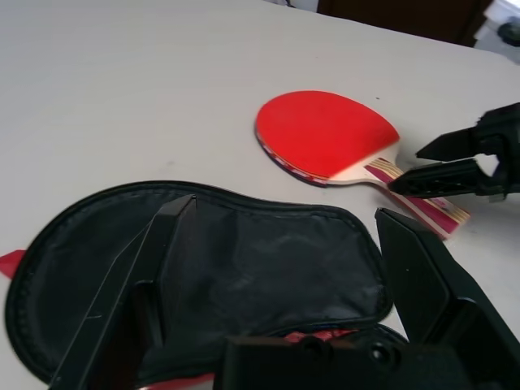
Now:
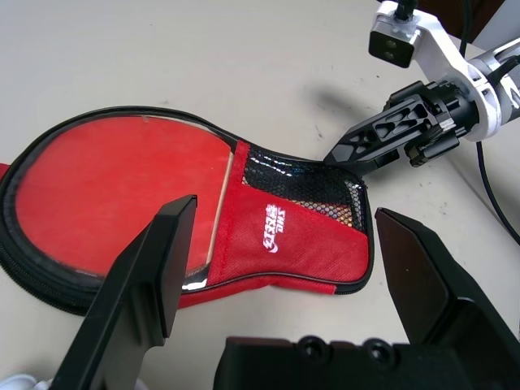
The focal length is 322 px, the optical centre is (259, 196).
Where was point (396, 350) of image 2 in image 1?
on the gripper
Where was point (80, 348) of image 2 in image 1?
on the gripper
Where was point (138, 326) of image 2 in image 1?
on the gripper
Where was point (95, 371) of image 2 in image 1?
on the gripper
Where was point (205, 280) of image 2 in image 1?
hidden
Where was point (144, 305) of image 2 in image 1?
on the gripper
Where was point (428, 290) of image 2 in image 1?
on the gripper
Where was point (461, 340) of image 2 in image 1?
on the gripper
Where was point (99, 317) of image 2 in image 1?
on the gripper
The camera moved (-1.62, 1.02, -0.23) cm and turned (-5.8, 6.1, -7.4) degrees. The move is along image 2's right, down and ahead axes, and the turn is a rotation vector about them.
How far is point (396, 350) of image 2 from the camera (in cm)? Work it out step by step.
Same point in image 1: it moves with the camera, so can't triangulate
Depth ≈ 6.0 cm
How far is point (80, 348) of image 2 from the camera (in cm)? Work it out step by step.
Same point in image 1: it moves with the camera, so can't triangulate
Depth ≈ 6.0 cm
